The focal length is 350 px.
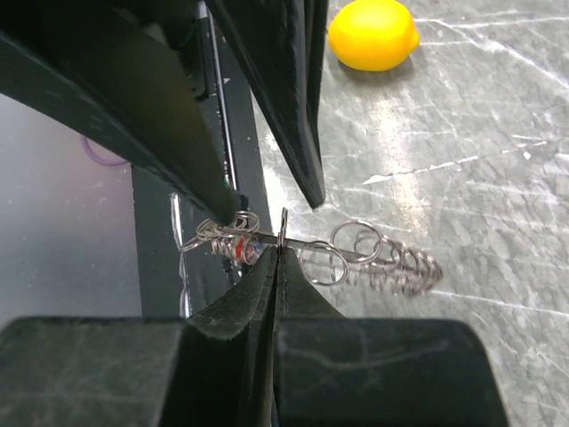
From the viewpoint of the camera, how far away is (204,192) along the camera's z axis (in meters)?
0.119

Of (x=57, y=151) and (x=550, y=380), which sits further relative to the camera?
(x=57, y=151)

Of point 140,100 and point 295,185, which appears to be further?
point 295,185

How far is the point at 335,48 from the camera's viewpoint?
0.357 meters

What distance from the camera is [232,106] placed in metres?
0.411

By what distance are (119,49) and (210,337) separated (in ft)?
0.276

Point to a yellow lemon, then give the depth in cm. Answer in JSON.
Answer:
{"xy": [373, 34], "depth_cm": 32.8}

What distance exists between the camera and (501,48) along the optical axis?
0.353m

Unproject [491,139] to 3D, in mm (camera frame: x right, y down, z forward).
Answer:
(194, -70, 336)

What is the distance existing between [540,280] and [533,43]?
0.236 meters

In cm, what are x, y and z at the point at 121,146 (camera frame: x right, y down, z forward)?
(-4.7, -1.8, 9.6)

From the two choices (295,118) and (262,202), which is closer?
(295,118)

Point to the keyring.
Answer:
[400, 264]

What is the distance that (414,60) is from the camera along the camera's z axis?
371 mm

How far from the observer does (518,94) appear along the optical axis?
1.113 feet

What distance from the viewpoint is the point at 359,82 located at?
37.9cm

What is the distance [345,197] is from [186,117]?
0.253 metres

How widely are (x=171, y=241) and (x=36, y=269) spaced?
0.182 meters

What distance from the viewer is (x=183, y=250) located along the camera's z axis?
1.229 ft
